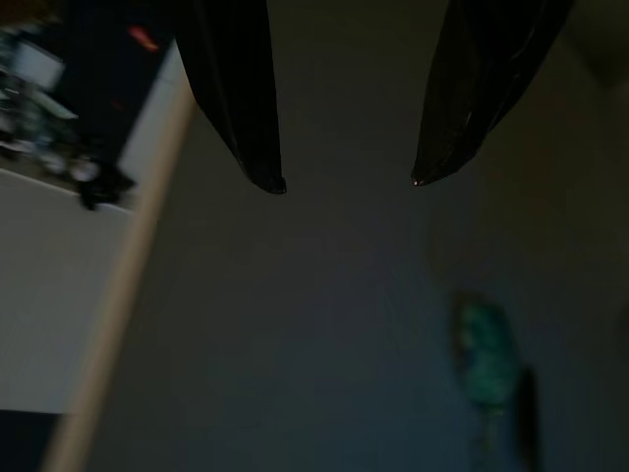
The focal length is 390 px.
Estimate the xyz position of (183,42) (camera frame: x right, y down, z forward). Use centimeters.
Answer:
(-2.3, -3.5, 6.9)

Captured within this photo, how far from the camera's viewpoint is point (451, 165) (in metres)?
0.10

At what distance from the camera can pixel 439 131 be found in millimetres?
92

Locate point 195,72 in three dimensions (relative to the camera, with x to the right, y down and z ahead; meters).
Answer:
(-0.022, -0.031, 0.072)

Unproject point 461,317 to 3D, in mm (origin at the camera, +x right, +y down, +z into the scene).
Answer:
(142, 74, 387)

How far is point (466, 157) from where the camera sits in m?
0.09

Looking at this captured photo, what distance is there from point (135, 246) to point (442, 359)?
27.6 centimetres

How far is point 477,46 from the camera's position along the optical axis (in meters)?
0.07

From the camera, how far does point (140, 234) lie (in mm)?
232

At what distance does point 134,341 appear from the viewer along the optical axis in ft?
0.70

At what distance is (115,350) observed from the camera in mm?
207

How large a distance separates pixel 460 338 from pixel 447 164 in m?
0.32

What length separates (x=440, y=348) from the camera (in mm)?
360

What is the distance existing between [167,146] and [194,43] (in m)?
0.21

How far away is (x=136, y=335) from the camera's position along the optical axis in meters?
0.21
